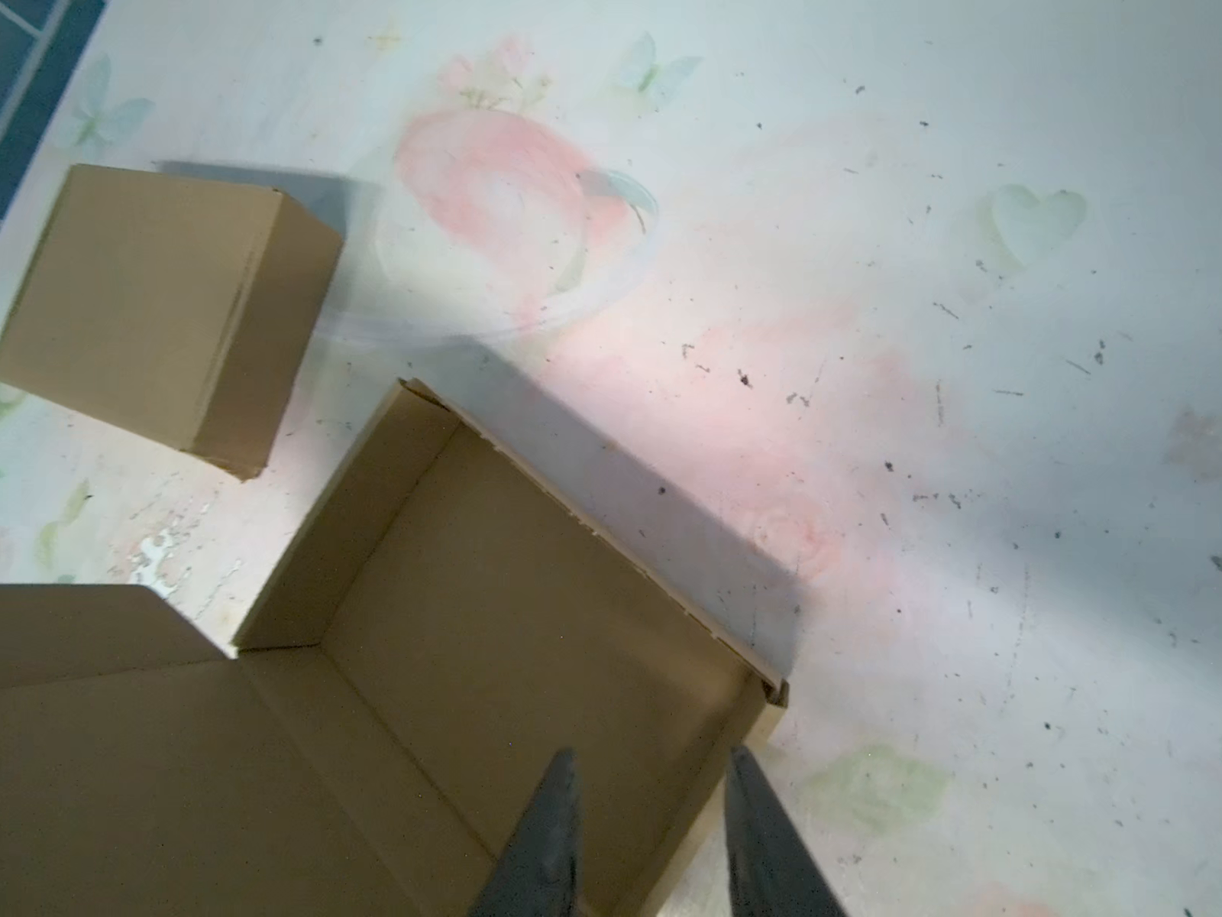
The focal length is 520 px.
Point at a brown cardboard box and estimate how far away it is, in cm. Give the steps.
Location: (156, 332)
Opposite edges: (122, 427), (220, 182)
Span in pixels = sqrt((220 - 122)^2 + (427 - 182)^2) = 264 px
Physical span: about 13.9 cm
Depth = focal length * physical span / span in pixels = 520 * 13.9 / 264 = 27.4 cm
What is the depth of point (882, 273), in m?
0.23
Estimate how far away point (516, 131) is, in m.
0.30
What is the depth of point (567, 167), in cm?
28.2
